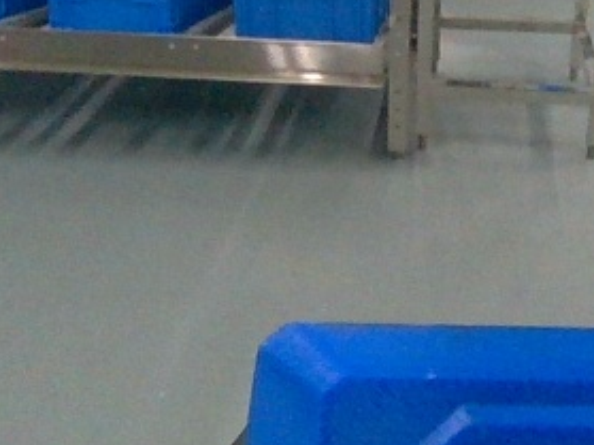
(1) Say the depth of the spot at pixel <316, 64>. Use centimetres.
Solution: 209.6 centimetres
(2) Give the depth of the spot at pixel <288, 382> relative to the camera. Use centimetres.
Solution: 6.6 centimetres
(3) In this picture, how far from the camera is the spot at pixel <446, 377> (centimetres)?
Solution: 6.3 centimetres
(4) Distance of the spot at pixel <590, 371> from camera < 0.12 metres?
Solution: yes
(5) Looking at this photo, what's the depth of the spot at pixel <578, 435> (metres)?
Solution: 0.060 metres
